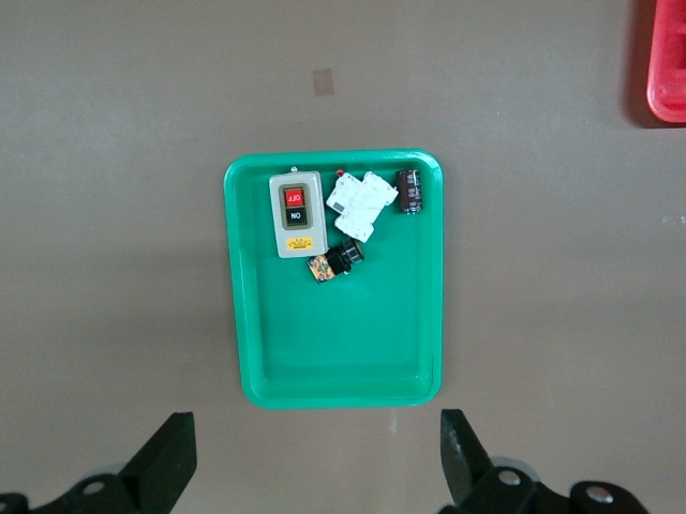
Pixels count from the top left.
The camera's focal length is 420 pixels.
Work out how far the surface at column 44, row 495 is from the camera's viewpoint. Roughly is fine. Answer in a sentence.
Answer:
From where the picture was taken, the surface at column 44, row 495 is about 62 cm away.
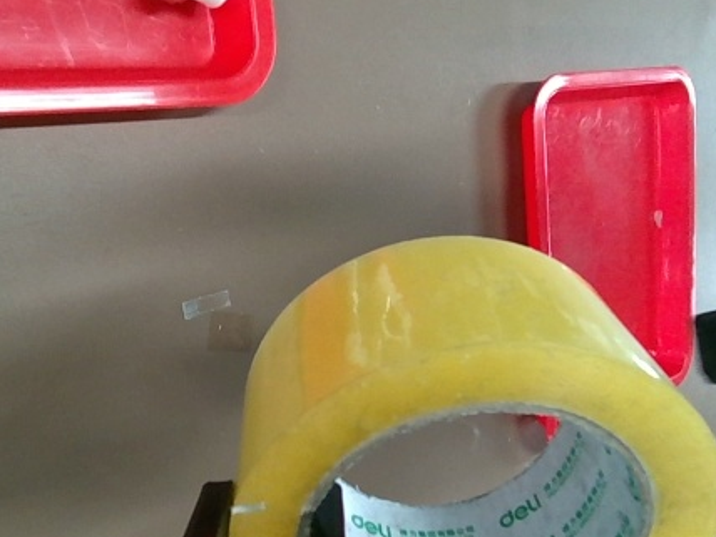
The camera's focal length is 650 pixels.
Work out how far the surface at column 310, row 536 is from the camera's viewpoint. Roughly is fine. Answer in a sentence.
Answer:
From where the picture was taken, the surface at column 310, row 536 is about 14 cm away.
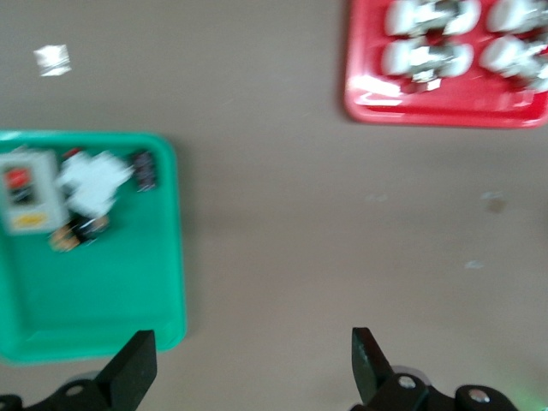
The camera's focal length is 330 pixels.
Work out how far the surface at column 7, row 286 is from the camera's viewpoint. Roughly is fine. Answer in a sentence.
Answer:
From where the picture was taken, the surface at column 7, row 286 is about 47 cm away.
